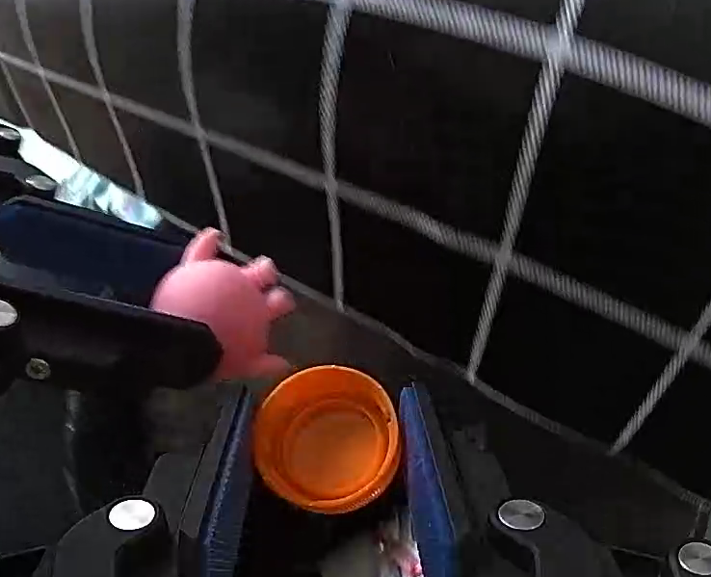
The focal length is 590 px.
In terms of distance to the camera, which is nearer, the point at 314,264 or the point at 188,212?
the point at 314,264

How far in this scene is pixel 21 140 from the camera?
0.140 meters

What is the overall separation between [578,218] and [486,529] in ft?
0.222

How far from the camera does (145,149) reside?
7.76 inches

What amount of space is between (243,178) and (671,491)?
16.5 cm

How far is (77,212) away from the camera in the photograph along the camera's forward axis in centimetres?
13.0

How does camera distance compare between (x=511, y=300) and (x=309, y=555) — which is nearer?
(x=511, y=300)

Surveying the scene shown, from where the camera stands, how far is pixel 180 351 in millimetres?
117

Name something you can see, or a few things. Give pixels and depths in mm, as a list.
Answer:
- pig toy [216,301]: 130 mm
- orange bottle cap [326,439]: 114 mm

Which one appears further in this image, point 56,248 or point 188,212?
point 188,212

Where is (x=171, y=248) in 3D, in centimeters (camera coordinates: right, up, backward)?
(-4.6, 1.0, -14.2)

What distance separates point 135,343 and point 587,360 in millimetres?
104

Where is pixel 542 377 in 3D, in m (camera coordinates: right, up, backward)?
(0.050, -0.024, -0.152)

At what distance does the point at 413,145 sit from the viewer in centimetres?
12.9

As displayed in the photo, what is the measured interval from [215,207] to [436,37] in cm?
10.7

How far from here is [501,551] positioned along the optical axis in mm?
75

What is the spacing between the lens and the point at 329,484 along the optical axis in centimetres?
10.9

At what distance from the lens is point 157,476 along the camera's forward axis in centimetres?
9.0
